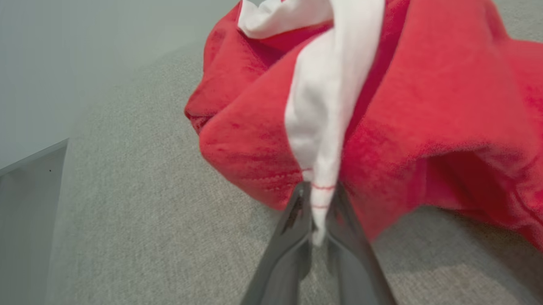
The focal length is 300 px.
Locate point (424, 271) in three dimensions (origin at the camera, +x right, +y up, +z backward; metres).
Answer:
(0.056, -0.044, -0.103)

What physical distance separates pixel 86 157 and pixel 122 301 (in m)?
0.160

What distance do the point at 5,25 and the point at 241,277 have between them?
816mm

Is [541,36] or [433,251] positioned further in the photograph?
[541,36]

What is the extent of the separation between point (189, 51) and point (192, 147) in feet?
0.609

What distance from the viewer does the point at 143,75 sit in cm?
34.3

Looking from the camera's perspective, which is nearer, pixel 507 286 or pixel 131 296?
pixel 507 286

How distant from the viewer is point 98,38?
0.751 meters

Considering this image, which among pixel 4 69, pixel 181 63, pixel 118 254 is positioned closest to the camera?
pixel 118 254

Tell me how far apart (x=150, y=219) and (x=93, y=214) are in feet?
0.183

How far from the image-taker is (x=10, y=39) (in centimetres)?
68.9

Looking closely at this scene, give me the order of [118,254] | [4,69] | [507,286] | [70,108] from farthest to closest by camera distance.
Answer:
1. [70,108]
2. [4,69]
3. [118,254]
4. [507,286]

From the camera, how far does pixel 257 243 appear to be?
0.138 m

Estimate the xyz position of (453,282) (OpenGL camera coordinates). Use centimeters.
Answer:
(6.4, -4.6, -9.7)

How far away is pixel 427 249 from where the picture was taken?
0.354 feet

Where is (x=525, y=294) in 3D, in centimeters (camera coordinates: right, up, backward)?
(8.3, -4.7, -8.6)

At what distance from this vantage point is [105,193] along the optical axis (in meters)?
0.218

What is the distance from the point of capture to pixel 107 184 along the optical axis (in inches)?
8.84

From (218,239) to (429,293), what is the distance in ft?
0.314

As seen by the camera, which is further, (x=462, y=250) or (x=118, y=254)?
(x=118, y=254)

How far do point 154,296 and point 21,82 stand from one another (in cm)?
82.6

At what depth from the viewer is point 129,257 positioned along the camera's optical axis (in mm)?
166

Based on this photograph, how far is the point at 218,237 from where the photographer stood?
0.490 feet
